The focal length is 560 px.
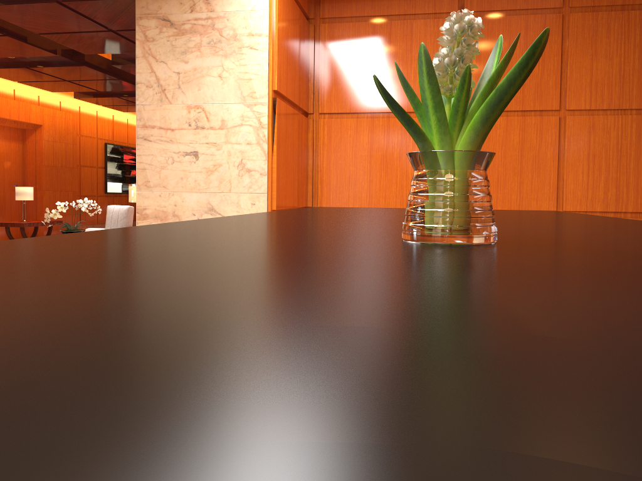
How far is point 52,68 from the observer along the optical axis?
31.1 feet

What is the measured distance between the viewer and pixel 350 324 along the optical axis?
0.22 metres

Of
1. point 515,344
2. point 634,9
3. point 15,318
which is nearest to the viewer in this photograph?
point 515,344

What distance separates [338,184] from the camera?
4.73 meters

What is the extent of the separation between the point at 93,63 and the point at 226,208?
7093 mm

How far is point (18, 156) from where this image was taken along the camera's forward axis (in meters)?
13.0

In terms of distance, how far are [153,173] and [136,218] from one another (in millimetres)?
334

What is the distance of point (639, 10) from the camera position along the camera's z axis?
4266mm

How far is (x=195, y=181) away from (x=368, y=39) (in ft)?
6.45

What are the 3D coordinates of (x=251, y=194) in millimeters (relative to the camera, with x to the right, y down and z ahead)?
(-467, -159, 3709)

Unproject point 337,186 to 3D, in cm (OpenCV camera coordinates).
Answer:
(14, -27, 473)

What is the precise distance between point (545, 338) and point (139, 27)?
406cm

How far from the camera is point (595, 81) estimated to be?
434cm

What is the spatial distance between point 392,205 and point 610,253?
4148 millimetres

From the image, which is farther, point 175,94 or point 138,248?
point 175,94

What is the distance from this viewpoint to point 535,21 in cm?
440

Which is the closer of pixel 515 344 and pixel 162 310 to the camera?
pixel 515 344

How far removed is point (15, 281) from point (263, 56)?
3.52 m

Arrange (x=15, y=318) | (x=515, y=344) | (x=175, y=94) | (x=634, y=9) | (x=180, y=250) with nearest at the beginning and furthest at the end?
(x=515, y=344) < (x=15, y=318) < (x=180, y=250) < (x=175, y=94) < (x=634, y=9)

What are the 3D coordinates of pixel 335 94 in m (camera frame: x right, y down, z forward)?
(0.12, -1.05, 4.70)

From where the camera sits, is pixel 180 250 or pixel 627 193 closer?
pixel 180 250

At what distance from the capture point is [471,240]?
23.2 inches

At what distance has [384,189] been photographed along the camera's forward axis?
4.66 m
